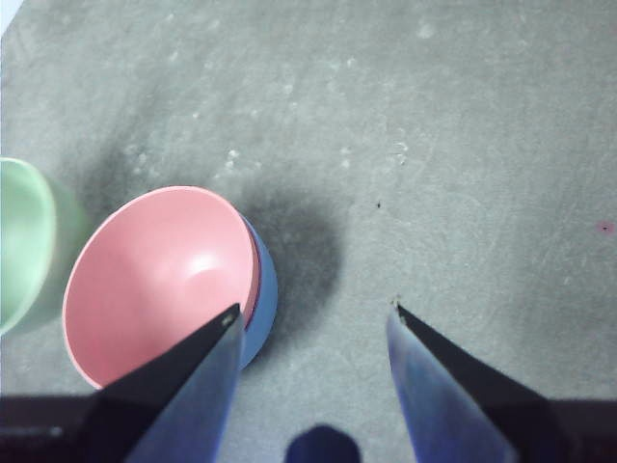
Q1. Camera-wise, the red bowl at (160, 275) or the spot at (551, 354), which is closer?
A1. The spot at (551, 354).

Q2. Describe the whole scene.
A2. A gripper with two fingers reaches in from the bottom of the view over a worn grey surface. On the left are a pink cup or bowl nested in a blue one, and a pale green one beside them. The rest of the surface is mostly bare.

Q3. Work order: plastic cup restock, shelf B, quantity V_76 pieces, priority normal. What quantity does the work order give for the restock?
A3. The work order gives a quantity of V_76 pieces.

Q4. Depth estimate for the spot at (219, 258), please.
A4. 374 millimetres.

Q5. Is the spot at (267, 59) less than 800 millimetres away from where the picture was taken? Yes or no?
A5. Yes.

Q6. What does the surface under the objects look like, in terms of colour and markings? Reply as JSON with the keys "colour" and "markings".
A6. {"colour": "grey", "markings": "pale specks and scuffs"}

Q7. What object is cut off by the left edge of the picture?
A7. A pale green cup or bowl

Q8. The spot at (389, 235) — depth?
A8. 349 millimetres.

